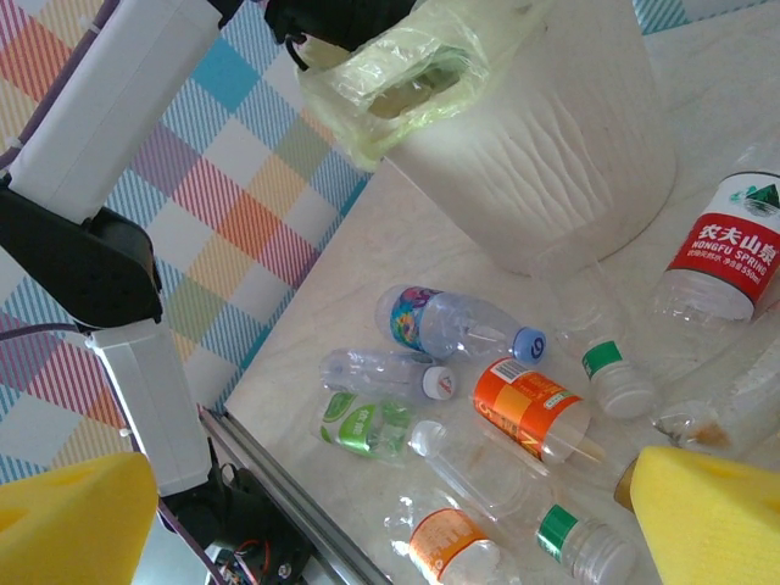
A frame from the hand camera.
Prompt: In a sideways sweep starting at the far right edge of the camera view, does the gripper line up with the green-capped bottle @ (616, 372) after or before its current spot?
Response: before

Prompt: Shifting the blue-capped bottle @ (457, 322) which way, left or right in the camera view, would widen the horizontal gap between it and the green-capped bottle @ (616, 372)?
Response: left

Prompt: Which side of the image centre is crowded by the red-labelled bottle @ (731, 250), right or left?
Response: right

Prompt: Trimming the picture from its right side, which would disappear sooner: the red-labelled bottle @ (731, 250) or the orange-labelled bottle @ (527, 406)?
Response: the red-labelled bottle

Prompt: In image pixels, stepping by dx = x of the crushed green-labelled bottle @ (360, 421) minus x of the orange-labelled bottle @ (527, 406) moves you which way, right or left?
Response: left

